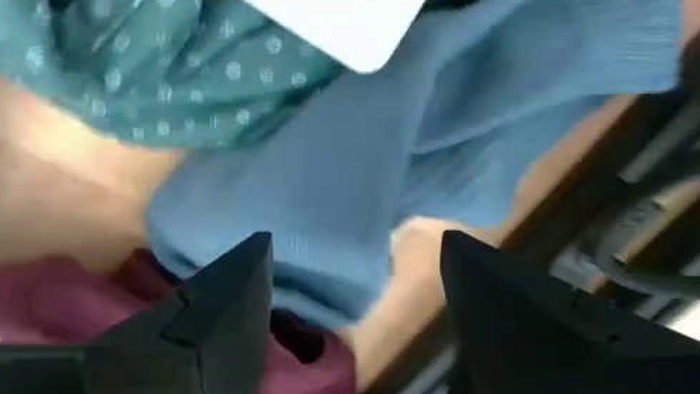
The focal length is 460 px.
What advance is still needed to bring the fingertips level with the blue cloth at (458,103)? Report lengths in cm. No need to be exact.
5 cm
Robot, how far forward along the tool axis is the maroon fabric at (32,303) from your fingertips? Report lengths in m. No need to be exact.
0.03 m
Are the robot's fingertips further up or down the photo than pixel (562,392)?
up
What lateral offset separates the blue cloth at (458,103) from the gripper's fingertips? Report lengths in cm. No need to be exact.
4 cm to the right
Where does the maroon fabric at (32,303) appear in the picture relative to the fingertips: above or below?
below
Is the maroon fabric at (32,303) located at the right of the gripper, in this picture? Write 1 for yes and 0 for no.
0
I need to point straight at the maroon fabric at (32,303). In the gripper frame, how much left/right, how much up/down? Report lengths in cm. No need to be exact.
10 cm to the left, 4 cm down
